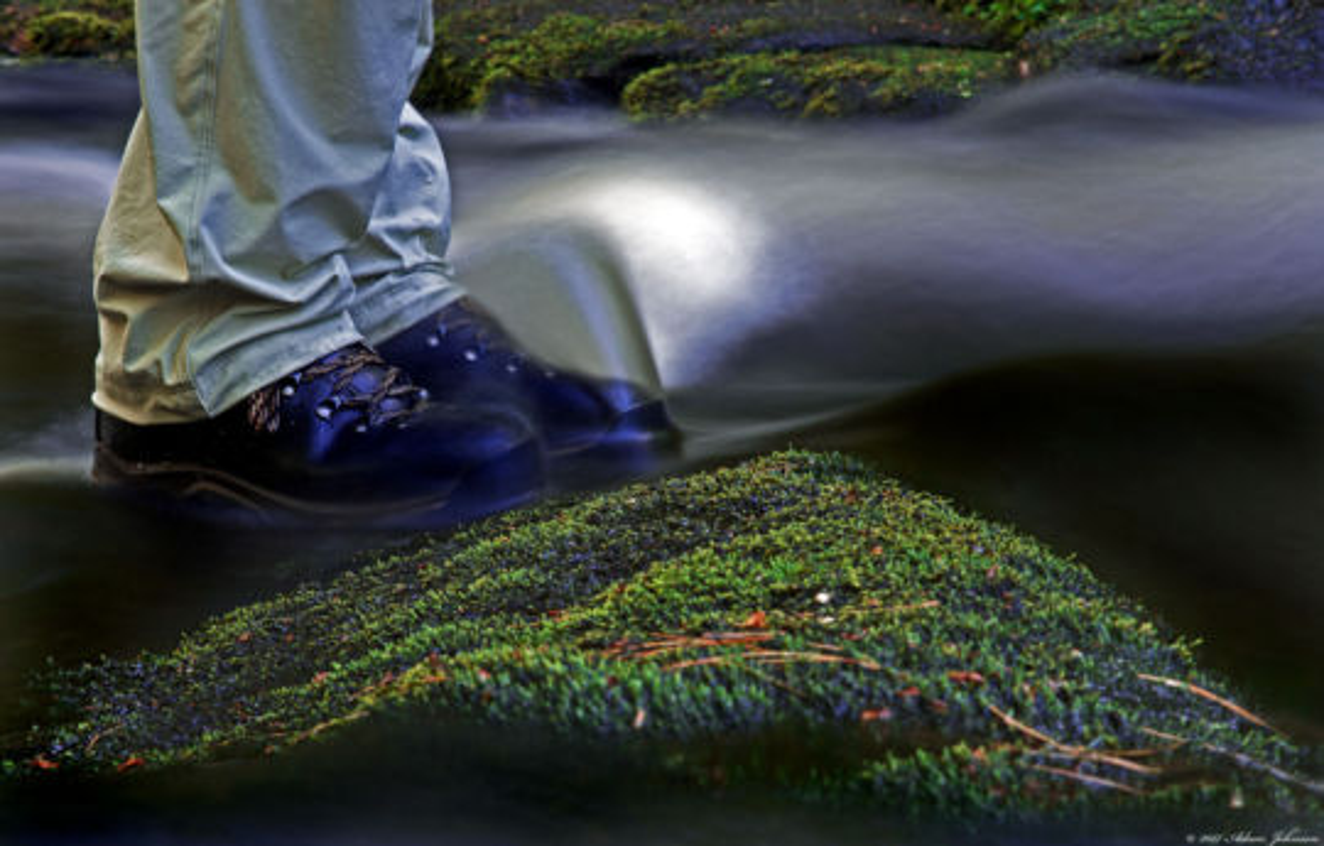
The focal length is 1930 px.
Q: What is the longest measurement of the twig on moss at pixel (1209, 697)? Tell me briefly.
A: A ruler laid along the twig on moss at pixel (1209, 697) would read about 0.07 m.
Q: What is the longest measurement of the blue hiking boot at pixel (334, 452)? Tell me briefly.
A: A ruler laid along the blue hiking boot at pixel (334, 452) would read about 0.29 m.
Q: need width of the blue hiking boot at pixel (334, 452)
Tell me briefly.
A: Measured across, the blue hiking boot at pixel (334, 452) comes to 0.11 m.
